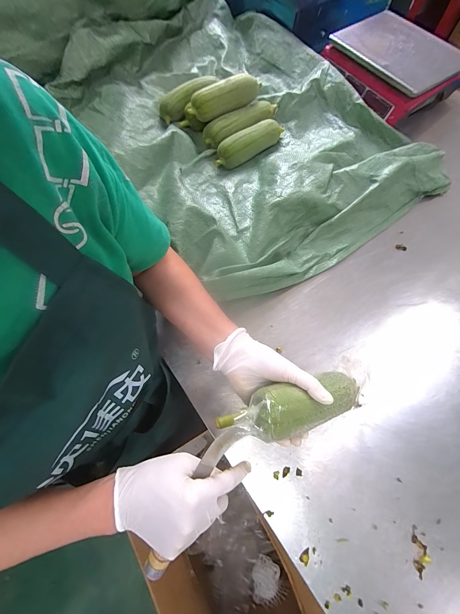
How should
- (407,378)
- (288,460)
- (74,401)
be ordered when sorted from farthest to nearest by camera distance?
(407,378), (288,460), (74,401)

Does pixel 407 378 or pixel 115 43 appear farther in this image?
pixel 115 43

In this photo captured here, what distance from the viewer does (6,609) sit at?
0.876m

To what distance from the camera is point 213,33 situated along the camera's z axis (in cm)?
80.8

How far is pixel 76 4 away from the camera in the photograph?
0.648 m

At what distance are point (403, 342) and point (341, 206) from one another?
313 mm

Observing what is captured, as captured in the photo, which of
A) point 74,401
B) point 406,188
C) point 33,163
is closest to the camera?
point 33,163

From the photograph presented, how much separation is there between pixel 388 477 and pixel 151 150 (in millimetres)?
809

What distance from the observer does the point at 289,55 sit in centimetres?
75.7

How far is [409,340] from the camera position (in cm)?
51.4

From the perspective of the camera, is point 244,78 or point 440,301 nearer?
point 440,301

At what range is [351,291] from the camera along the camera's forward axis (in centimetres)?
55.2

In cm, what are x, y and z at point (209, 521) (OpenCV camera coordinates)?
(-2.0, 20.8, 25.7)

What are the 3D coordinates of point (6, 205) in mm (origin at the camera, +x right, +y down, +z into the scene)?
(-144, -65, 170)

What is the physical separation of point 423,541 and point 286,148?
0.833 metres

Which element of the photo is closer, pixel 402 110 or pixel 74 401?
pixel 74 401

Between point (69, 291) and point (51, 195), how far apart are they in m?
0.072

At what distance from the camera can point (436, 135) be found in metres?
0.747

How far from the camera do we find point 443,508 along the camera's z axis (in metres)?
0.415

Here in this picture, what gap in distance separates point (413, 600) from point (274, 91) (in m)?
1.099

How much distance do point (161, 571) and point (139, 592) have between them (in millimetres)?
959

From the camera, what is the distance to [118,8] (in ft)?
2.314

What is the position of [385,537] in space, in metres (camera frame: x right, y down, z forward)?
(0.234, 0.347, 0.399)
